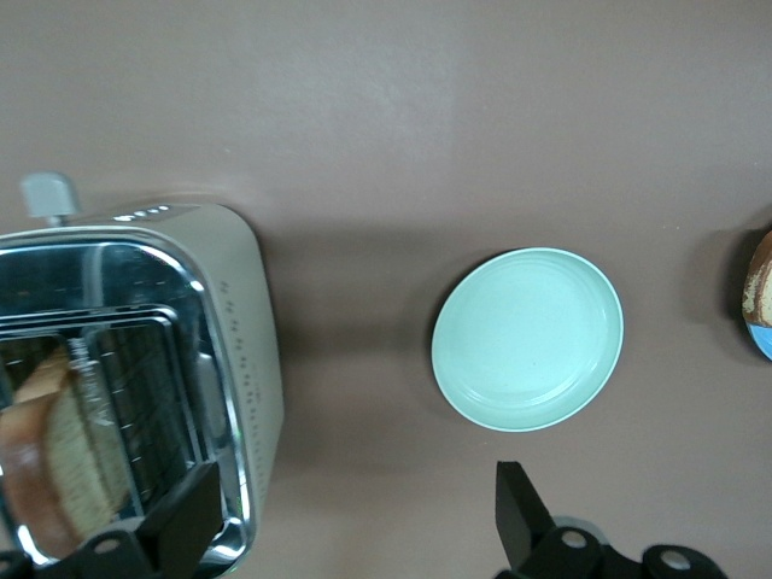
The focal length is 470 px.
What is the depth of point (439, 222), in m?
0.447
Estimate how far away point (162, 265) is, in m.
0.253
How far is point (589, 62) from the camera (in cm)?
41.8
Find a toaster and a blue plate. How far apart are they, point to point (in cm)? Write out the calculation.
Toaster: pixel (138, 328), depth ≈ 28.2 cm
Blue plate: pixel (526, 343), depth ≈ 48.6 cm
Gap in the image plane ≈ 29.6 cm
Depth gap = 48.6 - 28.2 = 20.4 cm
Straight-line distance = √(gap in the image plane² + depth gap²) = √(29.6² + 20.4²) = 35.9 cm
